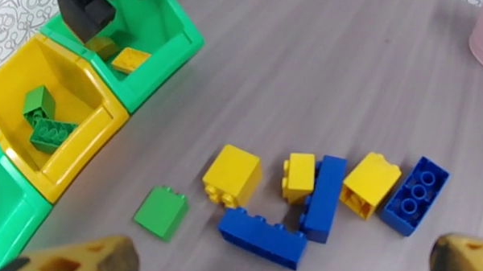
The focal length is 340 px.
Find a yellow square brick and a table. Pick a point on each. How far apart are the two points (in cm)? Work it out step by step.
Yellow square brick: at (232, 174), depth ≈ 25.8 cm
Table: at (325, 26), depth ≈ 42.5 cm
Gap across the image ≈ 18.1 cm
Depth gap = 42.5 - 25.8 = 16.7 cm
Total distance = sqrt(gap across the image^2 + depth gap^2) = sqrt(18.1^2 + 16.7^2) = 24.6 cm
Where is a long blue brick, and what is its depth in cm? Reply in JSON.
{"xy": [262, 237], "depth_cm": 22.3}
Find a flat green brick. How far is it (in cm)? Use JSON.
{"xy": [160, 211], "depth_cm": 25.5}
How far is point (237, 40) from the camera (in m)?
0.412
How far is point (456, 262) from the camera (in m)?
0.075
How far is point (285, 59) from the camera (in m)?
0.385
